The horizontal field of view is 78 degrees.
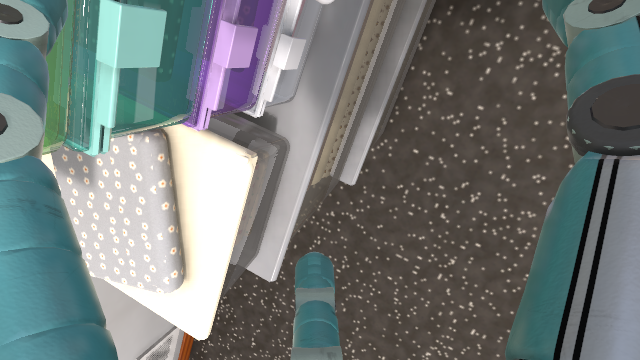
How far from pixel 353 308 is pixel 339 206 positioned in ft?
1.203

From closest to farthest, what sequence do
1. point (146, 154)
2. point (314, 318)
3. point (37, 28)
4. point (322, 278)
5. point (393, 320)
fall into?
1. point (37, 28)
2. point (314, 318)
3. point (322, 278)
4. point (146, 154)
5. point (393, 320)

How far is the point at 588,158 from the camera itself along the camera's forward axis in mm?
65

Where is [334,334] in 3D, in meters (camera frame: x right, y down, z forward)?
(0.005, 0.058, 0.148)

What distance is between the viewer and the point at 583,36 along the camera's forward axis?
0.276 feet

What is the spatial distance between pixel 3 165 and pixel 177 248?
380 mm

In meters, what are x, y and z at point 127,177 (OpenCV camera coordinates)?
(-0.190, -0.002, 0.393)

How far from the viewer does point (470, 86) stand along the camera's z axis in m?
1.029

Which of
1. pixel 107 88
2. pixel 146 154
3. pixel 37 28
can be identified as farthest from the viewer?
pixel 146 154

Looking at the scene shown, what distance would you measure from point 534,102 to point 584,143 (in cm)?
105.4

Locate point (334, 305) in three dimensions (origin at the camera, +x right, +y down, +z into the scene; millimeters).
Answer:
(6, 51, 163)

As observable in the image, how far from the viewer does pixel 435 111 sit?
42.46 inches

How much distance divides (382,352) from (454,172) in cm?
67.9

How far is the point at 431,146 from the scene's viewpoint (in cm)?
110.8

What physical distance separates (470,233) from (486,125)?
30.9 centimetres

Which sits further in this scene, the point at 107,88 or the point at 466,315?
the point at 466,315

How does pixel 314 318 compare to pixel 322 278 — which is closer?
pixel 314 318

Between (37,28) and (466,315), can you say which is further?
(466,315)

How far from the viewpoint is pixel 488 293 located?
3.808 feet

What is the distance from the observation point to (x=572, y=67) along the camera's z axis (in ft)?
0.274

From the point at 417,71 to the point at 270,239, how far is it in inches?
27.63

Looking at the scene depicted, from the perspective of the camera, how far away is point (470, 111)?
1045 mm

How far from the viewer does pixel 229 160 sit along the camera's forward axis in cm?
37.8
